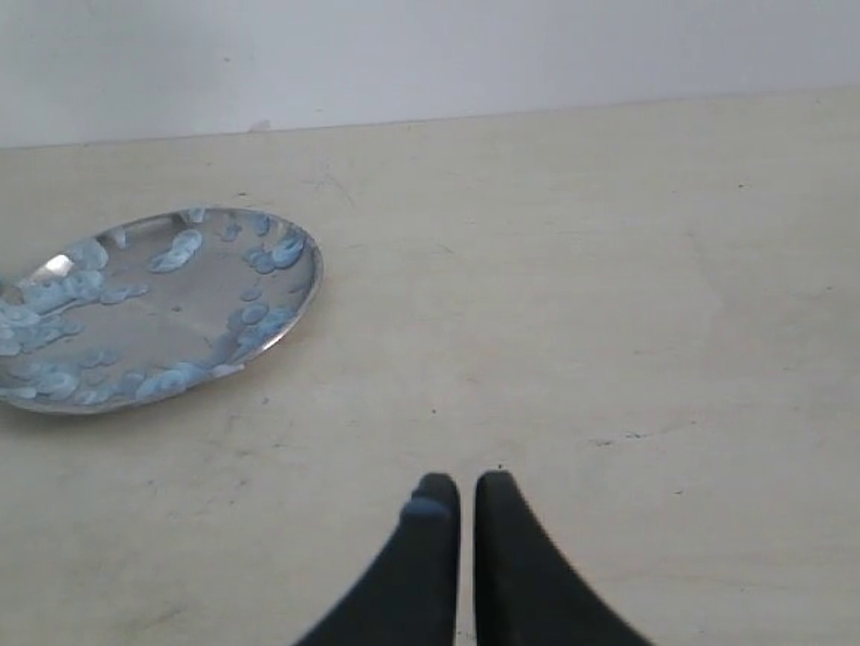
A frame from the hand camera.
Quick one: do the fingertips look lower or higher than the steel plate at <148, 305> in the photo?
lower
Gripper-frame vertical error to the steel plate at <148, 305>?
0.079 m down
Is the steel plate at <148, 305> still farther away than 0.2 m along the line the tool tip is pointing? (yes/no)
yes
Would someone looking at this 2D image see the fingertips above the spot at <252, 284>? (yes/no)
no
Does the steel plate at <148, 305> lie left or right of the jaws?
left
